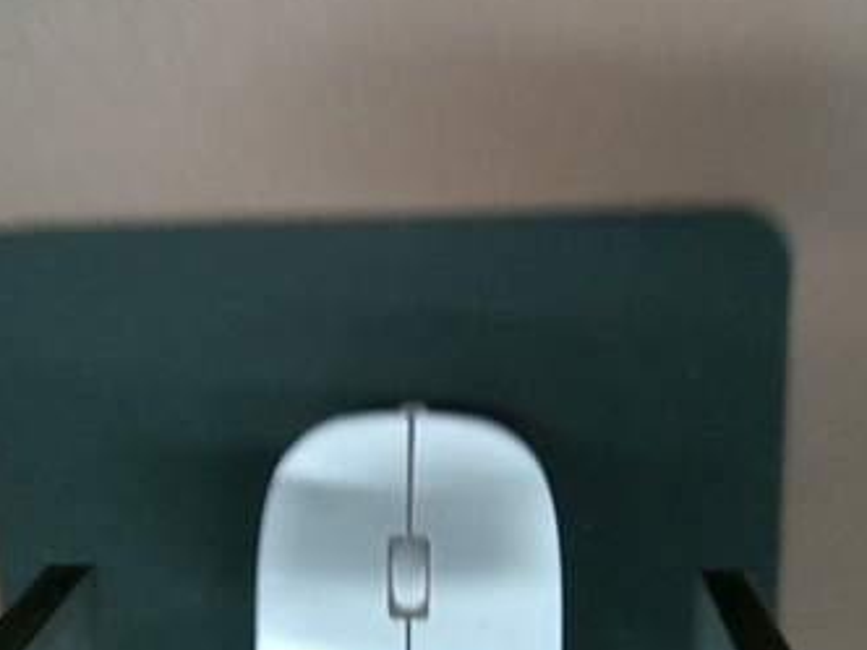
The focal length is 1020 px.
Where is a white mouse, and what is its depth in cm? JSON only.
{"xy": [408, 578], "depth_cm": 19.5}
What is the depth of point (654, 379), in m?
0.20
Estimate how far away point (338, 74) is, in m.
0.19
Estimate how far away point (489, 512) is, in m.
0.20
